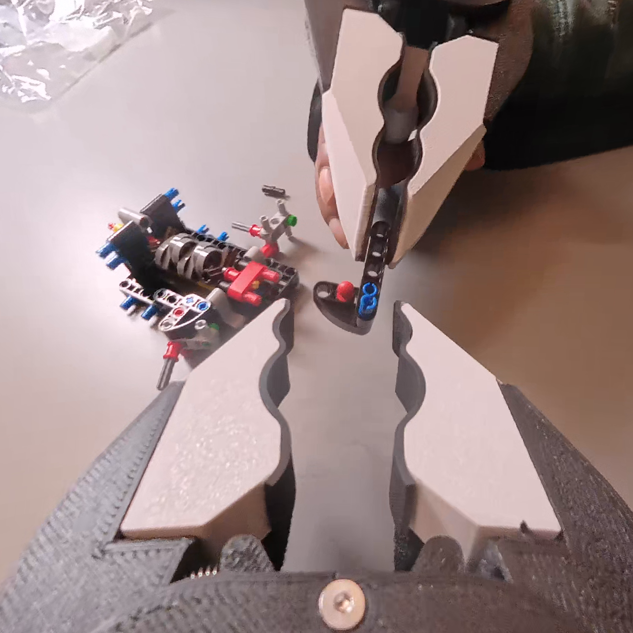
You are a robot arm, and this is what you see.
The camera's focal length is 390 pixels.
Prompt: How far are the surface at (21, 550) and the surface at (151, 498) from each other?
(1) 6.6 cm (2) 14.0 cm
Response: (2)

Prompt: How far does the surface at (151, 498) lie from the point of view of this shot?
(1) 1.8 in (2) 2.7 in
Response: (2)

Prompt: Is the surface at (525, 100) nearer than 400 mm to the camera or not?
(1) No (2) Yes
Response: (2)

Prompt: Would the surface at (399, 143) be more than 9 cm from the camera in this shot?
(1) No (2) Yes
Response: (2)

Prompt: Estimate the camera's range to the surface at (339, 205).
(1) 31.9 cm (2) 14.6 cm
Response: (2)

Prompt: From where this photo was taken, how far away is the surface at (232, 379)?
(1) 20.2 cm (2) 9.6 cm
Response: (2)

